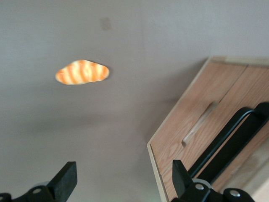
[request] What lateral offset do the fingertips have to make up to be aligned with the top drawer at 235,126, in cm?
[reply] That's 16.6 cm right.
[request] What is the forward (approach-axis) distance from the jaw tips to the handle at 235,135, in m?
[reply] 0.092 m or so.
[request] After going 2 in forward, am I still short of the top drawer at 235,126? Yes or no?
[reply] Yes.
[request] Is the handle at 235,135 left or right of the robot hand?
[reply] It's right for the handle at 235,135.
